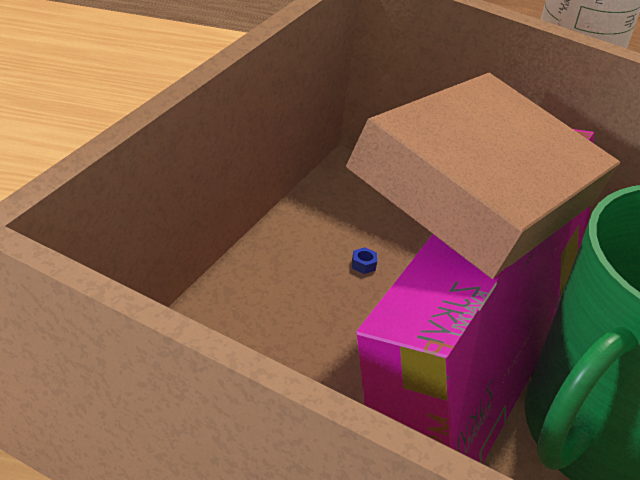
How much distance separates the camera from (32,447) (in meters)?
0.396

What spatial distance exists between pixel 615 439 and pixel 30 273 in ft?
0.797

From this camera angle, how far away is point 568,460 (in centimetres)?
40.0

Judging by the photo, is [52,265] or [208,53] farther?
[208,53]

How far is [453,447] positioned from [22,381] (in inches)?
6.62

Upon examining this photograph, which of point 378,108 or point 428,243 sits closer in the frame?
point 428,243

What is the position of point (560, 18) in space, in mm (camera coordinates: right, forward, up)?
(137, 551, 126)

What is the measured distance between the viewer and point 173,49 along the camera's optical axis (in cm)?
68.5

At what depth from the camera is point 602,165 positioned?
444 millimetres

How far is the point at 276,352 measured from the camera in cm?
46.8

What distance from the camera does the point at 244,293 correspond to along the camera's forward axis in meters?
0.497

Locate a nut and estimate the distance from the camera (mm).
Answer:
(365,264), 514 mm

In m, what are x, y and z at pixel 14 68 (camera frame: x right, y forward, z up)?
(-0.203, 0.644, 0.114)

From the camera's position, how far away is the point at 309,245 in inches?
20.95

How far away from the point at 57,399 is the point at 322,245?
0.670 feet

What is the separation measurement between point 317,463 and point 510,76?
0.292 metres

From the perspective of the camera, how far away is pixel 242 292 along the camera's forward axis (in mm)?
498

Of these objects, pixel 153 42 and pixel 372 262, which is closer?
pixel 372 262
